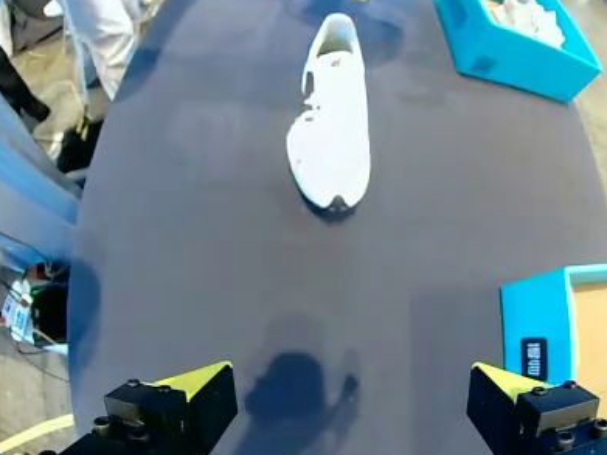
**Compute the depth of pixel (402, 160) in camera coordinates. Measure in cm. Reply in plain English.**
Depth: 46.3 cm.

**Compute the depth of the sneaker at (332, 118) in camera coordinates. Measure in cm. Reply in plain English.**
Depth: 38.5 cm.

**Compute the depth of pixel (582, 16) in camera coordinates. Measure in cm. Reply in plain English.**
Depth: 202.6 cm.

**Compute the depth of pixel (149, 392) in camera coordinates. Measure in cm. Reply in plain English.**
Depth: 7.7 cm.

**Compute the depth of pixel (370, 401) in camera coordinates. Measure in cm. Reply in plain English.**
Depth: 36.2 cm.

